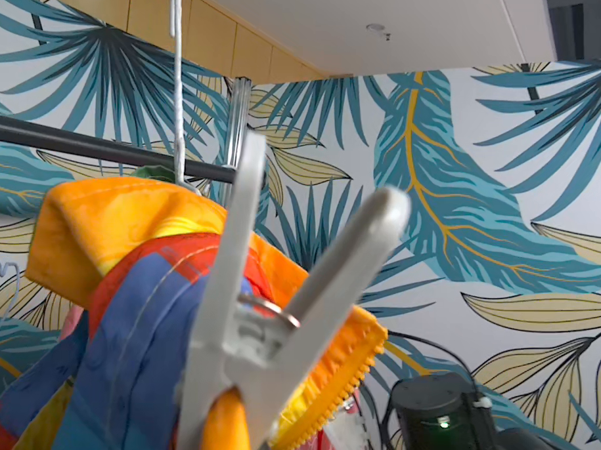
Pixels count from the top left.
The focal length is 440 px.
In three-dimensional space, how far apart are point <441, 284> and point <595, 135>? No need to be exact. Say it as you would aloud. thirty-one centimetres
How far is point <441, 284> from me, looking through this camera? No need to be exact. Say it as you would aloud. eighty-three centimetres
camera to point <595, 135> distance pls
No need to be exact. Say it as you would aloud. seventy-three centimetres
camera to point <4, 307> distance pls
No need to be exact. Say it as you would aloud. sixty-seven centimetres
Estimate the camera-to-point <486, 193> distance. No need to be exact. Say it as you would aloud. eighty centimetres
